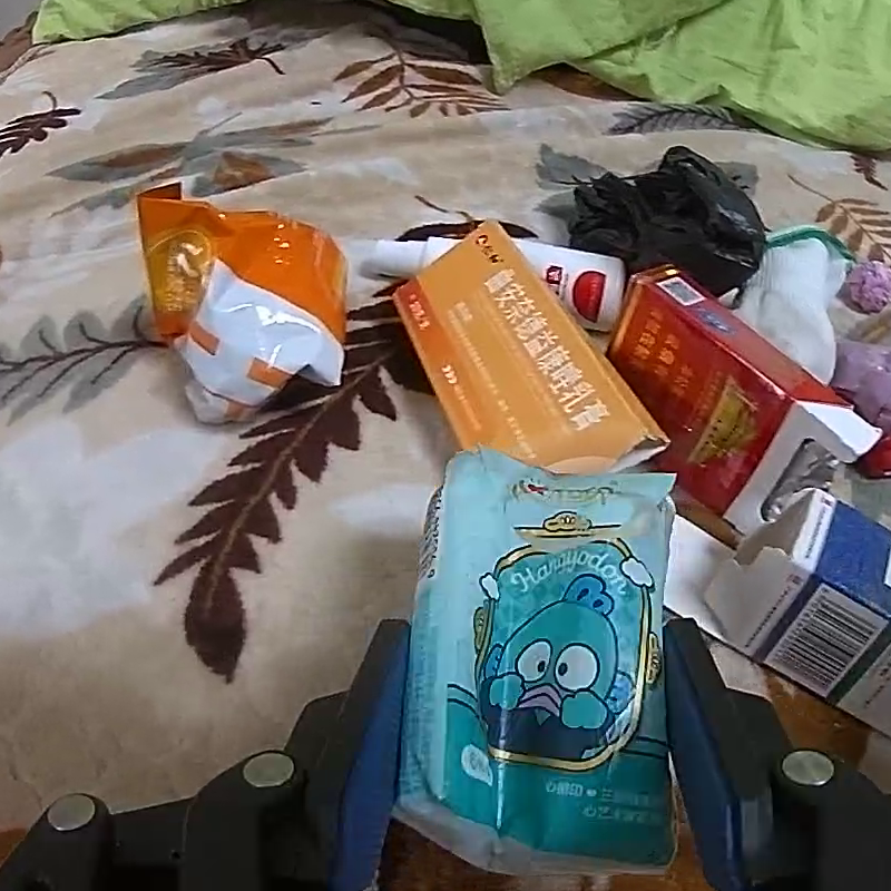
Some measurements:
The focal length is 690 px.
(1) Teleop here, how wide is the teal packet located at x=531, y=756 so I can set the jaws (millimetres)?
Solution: Approx. 42 millimetres
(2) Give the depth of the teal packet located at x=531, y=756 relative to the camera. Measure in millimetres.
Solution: Approx. 99 millimetres
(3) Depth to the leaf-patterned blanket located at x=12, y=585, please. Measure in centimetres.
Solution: Approx. 14.5 centimetres
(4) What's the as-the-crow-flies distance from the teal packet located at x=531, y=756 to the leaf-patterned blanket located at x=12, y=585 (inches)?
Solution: Approx. 5.9 inches
